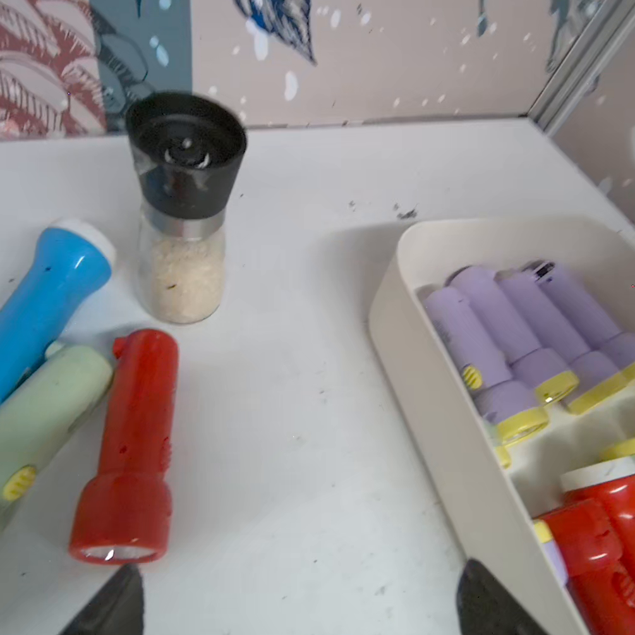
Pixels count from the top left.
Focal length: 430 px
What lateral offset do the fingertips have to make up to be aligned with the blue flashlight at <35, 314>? 0.152 m left, more or less.
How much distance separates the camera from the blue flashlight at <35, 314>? It's roughly 0.247 m from the lens.
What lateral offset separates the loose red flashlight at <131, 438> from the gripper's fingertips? My estimate is 0.088 m left.
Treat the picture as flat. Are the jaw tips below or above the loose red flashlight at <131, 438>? In the picture, the jaw tips are below the loose red flashlight at <131, 438>.
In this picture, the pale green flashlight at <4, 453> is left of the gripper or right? Hmm, left.
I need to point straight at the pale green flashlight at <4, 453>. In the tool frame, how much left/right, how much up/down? The gripper should go 0.142 m left and 0.051 m down.
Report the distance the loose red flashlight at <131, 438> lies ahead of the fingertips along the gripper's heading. The loose red flashlight at <131, 438>: 0.116 m.
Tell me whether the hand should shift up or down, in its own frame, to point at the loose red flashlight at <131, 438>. In the end effector's frame, the vertical direction toward the loose red flashlight at <131, 438> is down.
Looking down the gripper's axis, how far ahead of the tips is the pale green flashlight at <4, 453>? Looks like 0.097 m.
